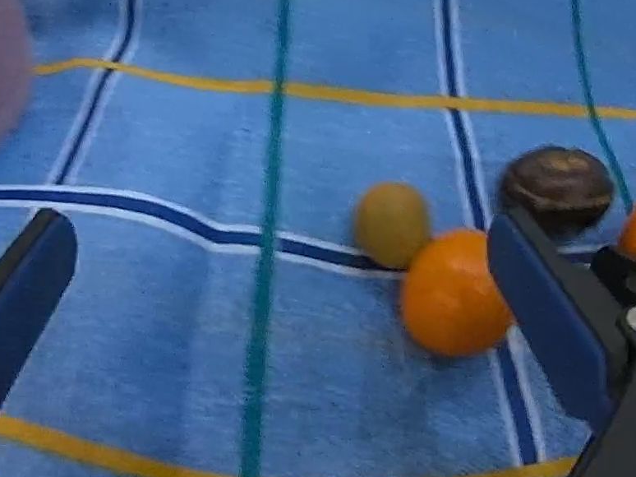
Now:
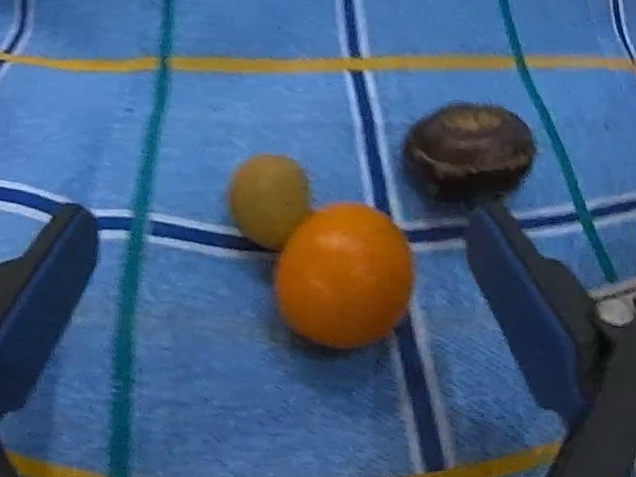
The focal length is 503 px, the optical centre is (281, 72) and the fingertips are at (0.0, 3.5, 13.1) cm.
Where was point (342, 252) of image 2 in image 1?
[465, 273]
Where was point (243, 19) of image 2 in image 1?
[353, 52]
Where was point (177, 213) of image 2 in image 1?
[302, 232]
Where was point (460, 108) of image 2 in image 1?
[554, 150]
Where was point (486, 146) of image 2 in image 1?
[577, 186]
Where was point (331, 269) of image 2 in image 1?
[460, 288]
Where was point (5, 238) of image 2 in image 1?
[136, 247]
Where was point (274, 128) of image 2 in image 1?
[386, 157]
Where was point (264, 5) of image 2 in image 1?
[373, 40]
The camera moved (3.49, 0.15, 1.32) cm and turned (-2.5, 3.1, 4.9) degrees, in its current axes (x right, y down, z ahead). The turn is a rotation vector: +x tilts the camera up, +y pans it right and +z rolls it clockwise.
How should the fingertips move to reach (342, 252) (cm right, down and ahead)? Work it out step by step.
In image 1: (465, 273)
Lens distortion: too large to triangulate
Depth ≈ 11.6 cm
Right of the camera ≈ 1.5 cm
Down from the camera ≈ 4.3 cm
From the fingertips = (right, down, depth) − fingertips = (1.5, 4.3, 11.6) − (0.0, 3.5, 13.1) = (1.5, 0.8, -1.5) cm
Between the fingers? yes
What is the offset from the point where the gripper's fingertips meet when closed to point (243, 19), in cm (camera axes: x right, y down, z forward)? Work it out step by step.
In image 1: (353, 52)
Lens distortion: small
Corrected for the turn = (353, 52) rotated by (2.5, -3.1, -4.9) degrees = (323, 25)
Shift in x = 323 − 243 = 80 px
Pixels from centre = 323 − 281 = 42 px
Depth = (focal length × move right − pixels from centre × move ahead) ÷ shift = (503 × 3.49 − 42 × 1.32) ÷ 80 = (1755.47 − 55.44) ÷ 80 = 1700.03 ÷ 80 = 21.3 cm
Right of the camera = (x − centre x) × depth ÷ focal length = (243 − 281) × 21.3 ÷ 503 = -1.6 cm
Down from the camera = (y − centre y) × depth ÷ focal length = (19 − 72) × 21.3 ÷ 503 = -2.2 cm
From the fingertips = (right, down, depth) − fingertips = (-1.6, -2.2, 21.3) − (0.0, 3.5, 13.1) = (-1.6, -5.7, 8.2) cm
Between the fingers? no
